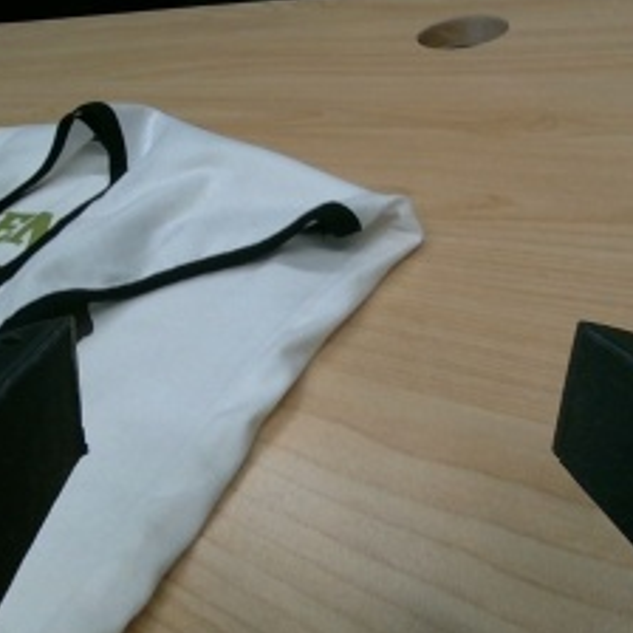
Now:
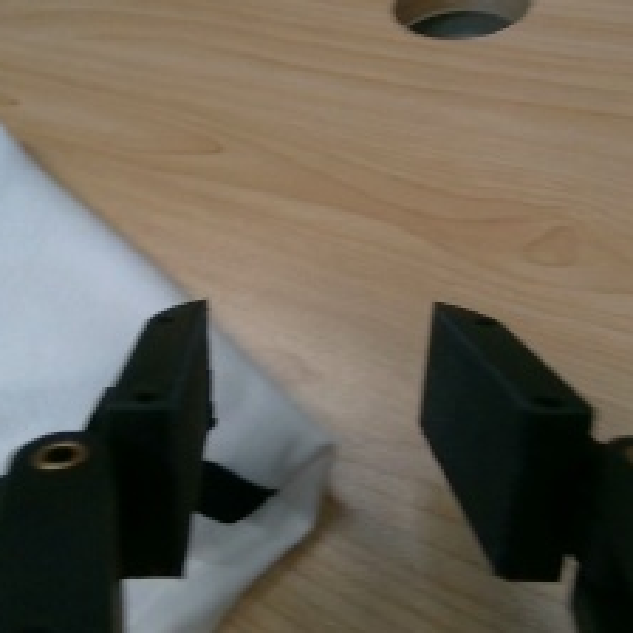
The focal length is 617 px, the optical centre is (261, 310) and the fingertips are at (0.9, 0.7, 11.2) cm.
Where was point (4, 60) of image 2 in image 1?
[142, 94]
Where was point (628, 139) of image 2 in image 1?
[581, 75]
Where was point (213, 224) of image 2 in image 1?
[326, 143]
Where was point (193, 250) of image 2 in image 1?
[317, 155]
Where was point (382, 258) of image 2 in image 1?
[439, 142]
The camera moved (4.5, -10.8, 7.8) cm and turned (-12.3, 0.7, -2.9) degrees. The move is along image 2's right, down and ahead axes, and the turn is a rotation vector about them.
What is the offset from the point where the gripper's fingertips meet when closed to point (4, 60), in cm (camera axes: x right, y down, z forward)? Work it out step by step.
In image 1: (142, 94)
Lens distortion: small
Corrected for the turn = (142, 94) rotated by (12.3, -0.7, 2.9) degrees = (137, -77)
Parallax in y = -77 - 60 = -137 px
Pixels from centre = -77 - 310 = -387 px
Depth = (focal length × move down - pixels from centre × move ahead) / parallax = (617 × (-10.8) - (-387) × 7.8) / (-137) = (-6663.6 - (-3018.6)) / (-137) = -3645 / (-137) = 26.6 cm
Right of the camera ≈ -11.2 cm
Down from the camera ≈ -10.9 cm
From the fingertips = (right, down, depth) - fingertips = (-11.2, -10.9, 26.6) - (0.9, 0.7, 11.2) = (-12.1, -11.6, 15.4) cm
Between the fingers? no
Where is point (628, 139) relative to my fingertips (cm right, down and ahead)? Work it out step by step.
In image 1: (581, 75)
Lens distortion: small
Corrected for the turn = (581, 75) rotated by (12.3, -0.7, 2.9) degrees = (623, -71)
Parallax in y = -71 - 139 = -210 px
Pixels from centre = -71 - 310 = -381 px
Depth = (focal length × move down - pixels from centre × move ahead) / parallax = (617 × (-10.8) - (-381) × 7.8) / (-210) = (-6663.6 - (-2971.8)) / (-210) = -3691.8 / (-210) = 17.6 cm
Right of the camera = (x - centre x) × depth / focal length = (628 - 261) × 17.6 / 617 = 10.5 cm
Down from the camera = (y - centre y) × depth / focal length = (139 - 310) × 17.6 / 617 = -4.9 cm
From the fingertips = (right, down, depth) - fingertips = (10.5, -4.9, 17.6) - (0.9, 0.7, 11.2) = (9.6, -5.6, 6.4) cm
Between the fingers? no
